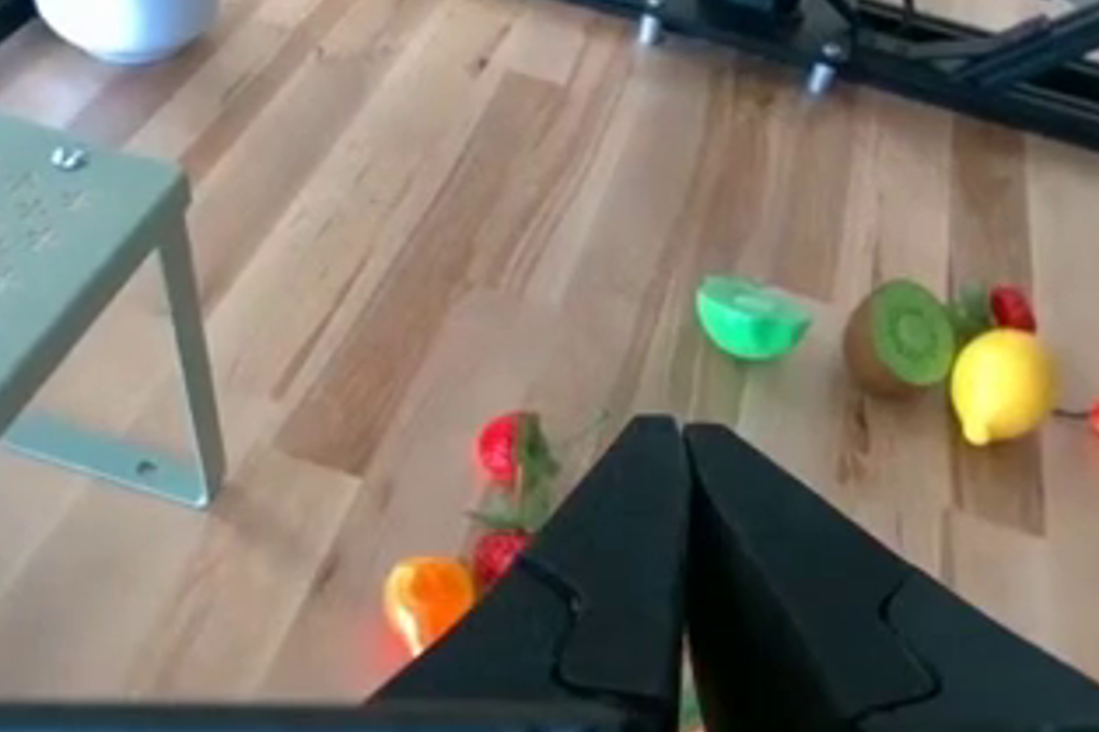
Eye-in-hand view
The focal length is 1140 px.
[request] If the photo were mistakenly rotated 180 degrees and then flipped top-to-bottom, which side of centre would the kiwi seen at (897,323) be on, right or left?
[reply] Left.
[request] Should the operator aim the camera further right or left to push the kiwi seen at (897,323) out of the frame sooner?
[reply] Left.
